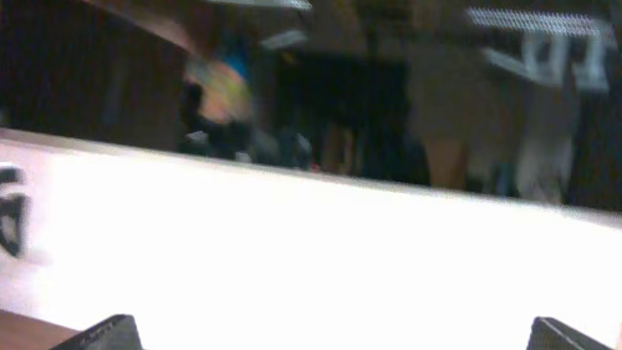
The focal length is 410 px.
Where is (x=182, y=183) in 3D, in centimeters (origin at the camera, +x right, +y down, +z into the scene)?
(-24.6, 1.8, 78.7)

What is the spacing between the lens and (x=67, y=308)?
33.53 inches

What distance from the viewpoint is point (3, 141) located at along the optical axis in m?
0.885

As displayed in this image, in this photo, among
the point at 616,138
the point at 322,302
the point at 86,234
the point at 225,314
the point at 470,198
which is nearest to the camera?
the point at 470,198

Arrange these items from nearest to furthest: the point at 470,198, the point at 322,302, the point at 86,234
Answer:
the point at 470,198
the point at 322,302
the point at 86,234

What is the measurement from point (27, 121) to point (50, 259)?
20.04 inches

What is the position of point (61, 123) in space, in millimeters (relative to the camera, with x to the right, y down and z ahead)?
(-718, -146, 1193)

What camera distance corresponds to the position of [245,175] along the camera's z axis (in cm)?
75.2

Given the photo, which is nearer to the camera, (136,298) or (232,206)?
(232,206)

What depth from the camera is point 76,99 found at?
121.5 centimetres

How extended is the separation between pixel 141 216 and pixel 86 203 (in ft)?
0.420

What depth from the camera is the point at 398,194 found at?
683mm

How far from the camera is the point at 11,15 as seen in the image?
119.5cm

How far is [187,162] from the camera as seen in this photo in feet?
2.571

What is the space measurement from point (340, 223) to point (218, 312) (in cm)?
29.5

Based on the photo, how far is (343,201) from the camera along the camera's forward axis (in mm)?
705

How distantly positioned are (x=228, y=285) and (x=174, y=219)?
165 mm

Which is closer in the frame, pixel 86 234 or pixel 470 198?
pixel 470 198

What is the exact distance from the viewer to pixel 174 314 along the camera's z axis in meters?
0.794

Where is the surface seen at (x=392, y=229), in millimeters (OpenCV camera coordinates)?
(140, 94, 682)

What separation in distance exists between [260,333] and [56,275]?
459mm

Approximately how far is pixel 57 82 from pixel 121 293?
0.734 metres

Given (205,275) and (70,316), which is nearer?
(205,275)
